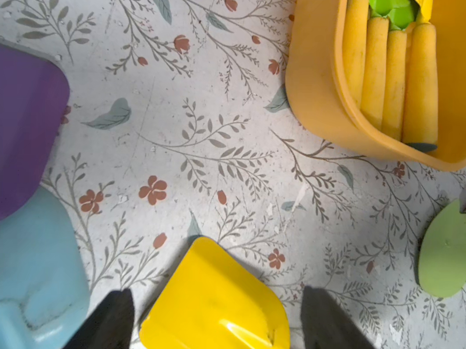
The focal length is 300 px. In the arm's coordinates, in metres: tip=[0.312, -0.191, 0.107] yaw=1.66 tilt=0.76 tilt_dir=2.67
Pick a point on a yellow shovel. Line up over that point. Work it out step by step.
Yellow shovel: at (215, 326)
Going straight down, the gripper lands at: (142, 250)
Offset right in the image: about 0.038 m
Offset up in the image: about -0.040 m
Image right, in the arm's axes = (cos(yaw), sin(yaw)) = (cos(1.66), sin(1.66)) = (-0.089, 0.996)
Image up, in the arm's axes = (-sin(yaw), cos(yaw)) = (-0.996, -0.089)
Move = offset right * image right + offset up * image up = 0.038 * (-0.089, 0.996) + (-0.040) * (-0.996, -0.089) = (0.036, 0.041) m
Target = tip + move = (0.312, -0.191) + (0.036, 0.041) = (0.348, -0.150) m
Length of the move = sqrt(0.036^2 + 0.041^2) = 0.055 m
Already lined up (within 0.02 m)? 0.055 >= 0.02, so no
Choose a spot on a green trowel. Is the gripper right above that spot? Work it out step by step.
Green trowel: at (449, 254)
Going straight down, the gripper lands at: (142, 250)
Offset right in the image: about 0.304 m
Offset up in the image: about -0.028 m
Image right, in the arm's axes = (cos(yaw), sin(yaw)) = (cos(1.66), sin(1.66)) = (-0.089, 0.996)
Image up, in the arm's axes = (-sin(yaw), cos(yaw)) = (-0.996, -0.089)
Move = offset right * image right + offset up * image up = 0.304 * (-0.089, 0.996) + (-0.028) * (-0.996, -0.089) = (0.001, 0.305) m
Target = tip + move = (0.312, -0.191) + (0.001, 0.305) = (0.313, 0.114) m
Length of the move = sqrt(0.001^2 + 0.305^2) = 0.305 m
Lined up (within 0.02 m)? 0.305 >= 0.02, so no
